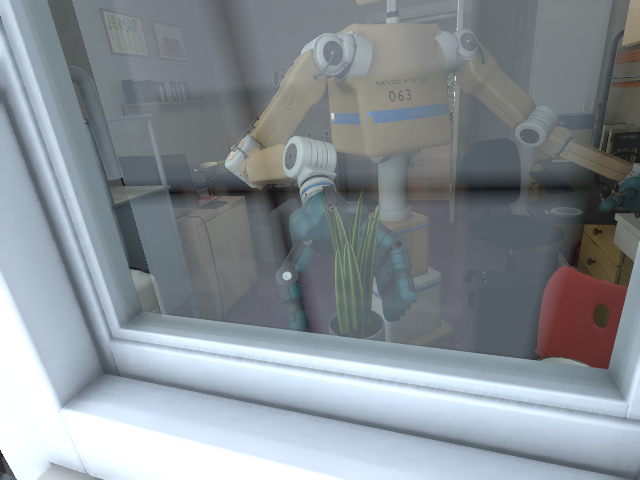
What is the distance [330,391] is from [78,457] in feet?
1.013

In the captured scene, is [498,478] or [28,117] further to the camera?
[28,117]

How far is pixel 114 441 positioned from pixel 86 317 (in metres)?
0.137

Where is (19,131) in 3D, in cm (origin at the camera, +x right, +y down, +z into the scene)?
(-28.0, -10.1, 33.6)

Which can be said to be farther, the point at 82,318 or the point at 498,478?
the point at 82,318

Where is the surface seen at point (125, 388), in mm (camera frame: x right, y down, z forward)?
(-217, 165, 402)

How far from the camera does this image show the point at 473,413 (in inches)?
11.57

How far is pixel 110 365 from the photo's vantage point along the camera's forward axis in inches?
16.94

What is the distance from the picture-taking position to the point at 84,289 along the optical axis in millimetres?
393

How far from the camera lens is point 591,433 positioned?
0.268 metres

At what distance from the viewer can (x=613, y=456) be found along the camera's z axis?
269 mm

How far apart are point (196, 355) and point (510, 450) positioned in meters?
0.301

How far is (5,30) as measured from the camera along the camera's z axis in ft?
1.011

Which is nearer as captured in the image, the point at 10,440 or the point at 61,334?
the point at 61,334

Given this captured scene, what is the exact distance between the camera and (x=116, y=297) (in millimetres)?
406

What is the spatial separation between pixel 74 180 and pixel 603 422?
0.496 m

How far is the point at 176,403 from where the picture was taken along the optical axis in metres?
0.374

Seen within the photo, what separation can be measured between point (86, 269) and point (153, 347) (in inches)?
4.32

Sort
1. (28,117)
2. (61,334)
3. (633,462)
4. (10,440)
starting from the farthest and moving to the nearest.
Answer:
(10,440), (61,334), (28,117), (633,462)

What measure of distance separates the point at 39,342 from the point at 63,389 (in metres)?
0.062

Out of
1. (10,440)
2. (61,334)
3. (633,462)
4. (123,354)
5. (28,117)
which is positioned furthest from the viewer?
(10,440)

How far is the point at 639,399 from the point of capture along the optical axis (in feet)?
0.835

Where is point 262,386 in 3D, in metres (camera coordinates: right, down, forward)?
(-0.057, 0.146, 0.361)
